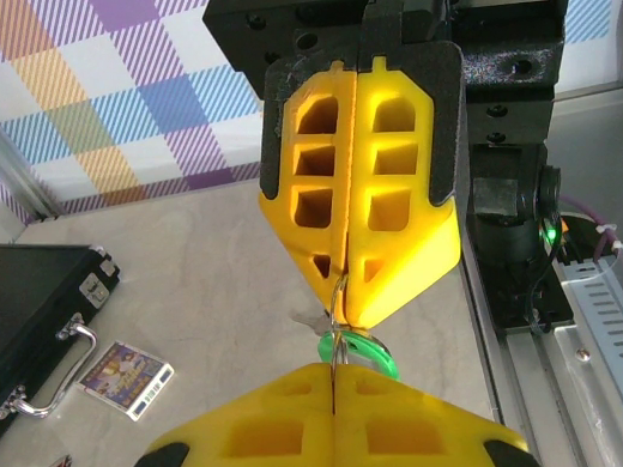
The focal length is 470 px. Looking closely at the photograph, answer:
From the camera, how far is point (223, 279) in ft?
1.95

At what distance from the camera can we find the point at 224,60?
0.71m

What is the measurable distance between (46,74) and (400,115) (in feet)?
2.63

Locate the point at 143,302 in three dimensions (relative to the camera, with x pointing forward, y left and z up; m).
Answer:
(0.606, 0.212, -0.087)

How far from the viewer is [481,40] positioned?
133 mm

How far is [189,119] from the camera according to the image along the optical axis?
78.0 centimetres

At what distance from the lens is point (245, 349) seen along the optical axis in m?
0.50

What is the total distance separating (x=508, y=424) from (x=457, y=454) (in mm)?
357

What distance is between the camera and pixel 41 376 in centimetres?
53.5

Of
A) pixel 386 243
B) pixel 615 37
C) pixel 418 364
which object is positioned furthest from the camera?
pixel 615 37

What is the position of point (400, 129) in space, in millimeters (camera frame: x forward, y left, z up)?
(116, -22, 26)

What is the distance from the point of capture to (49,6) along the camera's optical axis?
674 mm

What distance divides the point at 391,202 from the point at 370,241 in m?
0.01

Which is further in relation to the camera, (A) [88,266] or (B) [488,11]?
(A) [88,266]

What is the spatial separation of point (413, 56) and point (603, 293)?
0.41 meters

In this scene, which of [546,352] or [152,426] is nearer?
[546,352]

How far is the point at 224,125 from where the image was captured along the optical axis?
0.78 meters
